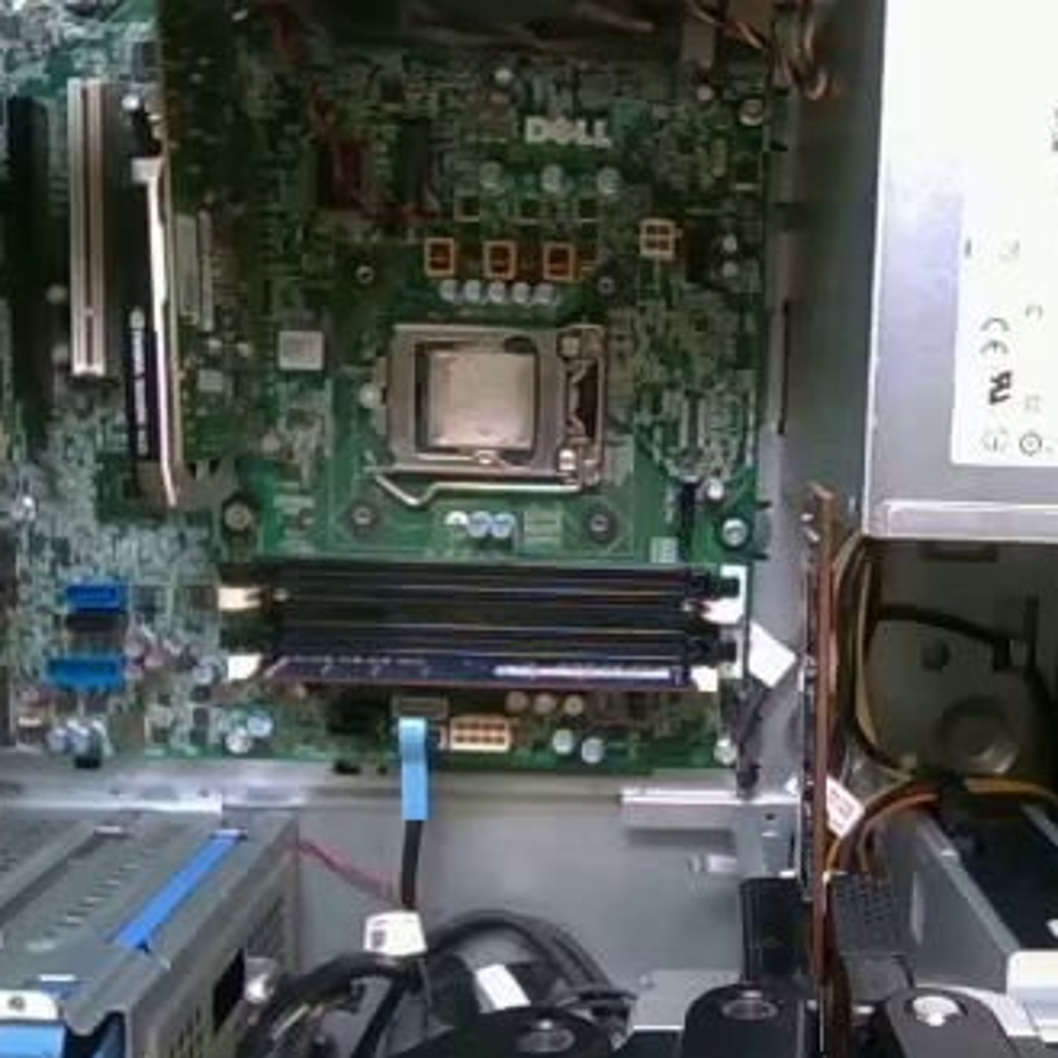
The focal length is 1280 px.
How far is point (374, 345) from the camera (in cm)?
39.8
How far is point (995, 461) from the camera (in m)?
0.27
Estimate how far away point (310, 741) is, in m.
0.41
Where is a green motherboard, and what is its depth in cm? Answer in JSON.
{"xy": [448, 255], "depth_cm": 39.0}
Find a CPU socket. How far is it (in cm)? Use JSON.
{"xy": [493, 403], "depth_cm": 39.7}
